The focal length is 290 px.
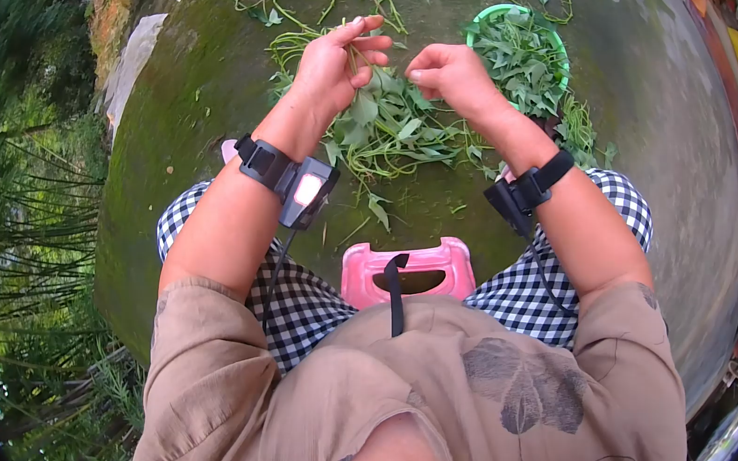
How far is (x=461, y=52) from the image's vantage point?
0.25 m

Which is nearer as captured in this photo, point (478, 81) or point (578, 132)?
point (478, 81)

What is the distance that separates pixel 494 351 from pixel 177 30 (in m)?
1.18

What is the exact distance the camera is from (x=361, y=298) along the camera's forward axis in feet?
1.96

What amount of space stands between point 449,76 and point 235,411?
346mm

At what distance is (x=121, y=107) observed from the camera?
127.2cm

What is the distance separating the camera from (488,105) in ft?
0.80

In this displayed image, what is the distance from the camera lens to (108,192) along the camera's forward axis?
87.4 centimetres

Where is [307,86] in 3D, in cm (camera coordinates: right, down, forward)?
(-6.1, -14.1, 25.3)

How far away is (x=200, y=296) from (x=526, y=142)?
332 millimetres

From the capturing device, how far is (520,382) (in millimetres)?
185

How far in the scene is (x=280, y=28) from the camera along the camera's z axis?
63.5 cm

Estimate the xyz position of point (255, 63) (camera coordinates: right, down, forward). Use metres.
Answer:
(-0.323, -0.467, 0.671)

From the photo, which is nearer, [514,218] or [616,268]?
[616,268]

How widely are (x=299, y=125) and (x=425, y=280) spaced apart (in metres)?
0.65

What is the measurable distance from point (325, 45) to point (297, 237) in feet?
2.10

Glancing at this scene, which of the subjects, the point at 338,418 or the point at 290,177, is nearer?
the point at 338,418

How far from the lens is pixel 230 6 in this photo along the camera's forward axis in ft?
2.01

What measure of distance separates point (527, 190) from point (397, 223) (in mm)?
527

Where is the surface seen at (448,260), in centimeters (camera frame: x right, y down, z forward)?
(18.9, 7.2, 66.8)

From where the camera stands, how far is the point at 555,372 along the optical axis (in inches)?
7.11

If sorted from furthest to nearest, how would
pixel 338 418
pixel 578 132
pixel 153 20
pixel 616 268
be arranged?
pixel 153 20 > pixel 578 132 > pixel 616 268 > pixel 338 418

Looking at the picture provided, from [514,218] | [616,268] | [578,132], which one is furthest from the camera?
[578,132]
